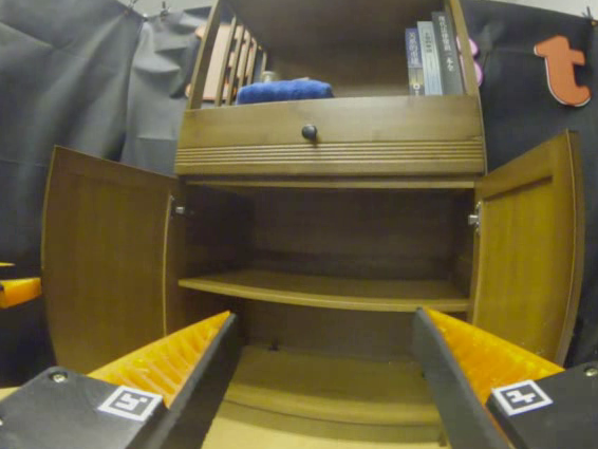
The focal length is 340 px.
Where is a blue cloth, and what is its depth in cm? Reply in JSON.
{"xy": [282, 91], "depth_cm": 62.2}
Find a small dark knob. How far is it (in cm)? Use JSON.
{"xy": [310, 132], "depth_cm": 54.9}
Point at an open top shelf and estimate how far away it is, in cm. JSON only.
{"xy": [332, 15], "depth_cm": 88.2}
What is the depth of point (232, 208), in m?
0.84
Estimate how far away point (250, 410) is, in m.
0.50
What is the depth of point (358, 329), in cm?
82.7
